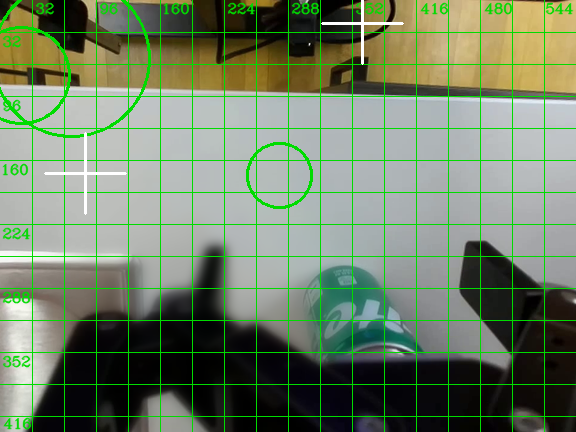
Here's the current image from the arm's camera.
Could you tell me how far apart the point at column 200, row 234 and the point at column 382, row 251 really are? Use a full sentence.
In the real scene, the point at column 200, row 234 and the point at column 382, row 251 are separated by 12.8 centimeters, point to point.
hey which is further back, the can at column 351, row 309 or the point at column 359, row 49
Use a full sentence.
Of the can at column 351, row 309 and the point at column 359, row 49, the camera is farther from the point at column 359, row 49.
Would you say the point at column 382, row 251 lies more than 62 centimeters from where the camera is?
No.
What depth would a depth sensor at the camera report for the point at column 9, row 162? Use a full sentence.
The camera sees the point at column 9, row 162 at a depth of 28.2 centimeters.
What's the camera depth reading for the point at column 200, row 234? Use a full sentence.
Seen from the camera, the point at column 200, row 234 lies at a depth of 30.1 centimeters.
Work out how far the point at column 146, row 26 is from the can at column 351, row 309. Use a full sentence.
A straight line from the point at column 146, row 26 to the can at column 351, row 309 would be 101.5 centimeters long.
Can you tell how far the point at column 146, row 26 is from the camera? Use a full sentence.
In camera coordinates, the point at column 146, row 26 has a depth of 103.9 centimeters.
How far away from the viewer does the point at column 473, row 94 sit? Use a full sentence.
The point at column 473, row 94 lies at roughly 31.2 centimeters from the camera.
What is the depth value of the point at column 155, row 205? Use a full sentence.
Looking through the camera, the point at column 155, row 205 is about 29.5 centimeters away.
